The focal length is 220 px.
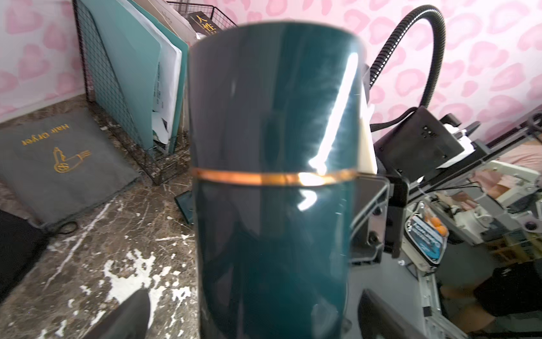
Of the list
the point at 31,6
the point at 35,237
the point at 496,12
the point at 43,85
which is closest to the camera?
the point at 35,237

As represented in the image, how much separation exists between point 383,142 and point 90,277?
51.4 centimetres

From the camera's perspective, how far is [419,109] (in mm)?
234

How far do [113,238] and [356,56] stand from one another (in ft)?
1.698

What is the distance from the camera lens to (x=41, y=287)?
12.69 inches

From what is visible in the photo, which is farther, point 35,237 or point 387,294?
point 387,294

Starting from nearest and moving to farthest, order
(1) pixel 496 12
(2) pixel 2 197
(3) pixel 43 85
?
(2) pixel 2 197 < (3) pixel 43 85 < (1) pixel 496 12

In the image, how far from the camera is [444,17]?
23.29 inches

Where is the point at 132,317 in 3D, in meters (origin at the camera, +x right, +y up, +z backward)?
(-0.052, -0.052, -0.075)

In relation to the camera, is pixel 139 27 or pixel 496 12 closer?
pixel 139 27

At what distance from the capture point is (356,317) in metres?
0.597

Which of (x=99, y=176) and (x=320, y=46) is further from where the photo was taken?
(x=99, y=176)

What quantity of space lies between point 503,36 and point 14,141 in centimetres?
112.8

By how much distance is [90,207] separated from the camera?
415 mm

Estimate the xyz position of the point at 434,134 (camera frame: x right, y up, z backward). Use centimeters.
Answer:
(15.7, 3.1, -22.5)

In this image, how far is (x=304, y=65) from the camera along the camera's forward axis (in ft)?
0.214

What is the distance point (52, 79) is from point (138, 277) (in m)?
0.517

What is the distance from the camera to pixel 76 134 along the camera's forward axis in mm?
473

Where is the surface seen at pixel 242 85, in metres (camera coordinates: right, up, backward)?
(-0.009, 0.023, -0.065)

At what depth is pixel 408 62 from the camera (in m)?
0.662

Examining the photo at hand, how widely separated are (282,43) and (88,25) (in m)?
0.556

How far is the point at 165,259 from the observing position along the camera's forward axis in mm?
442

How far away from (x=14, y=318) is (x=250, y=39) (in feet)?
1.691
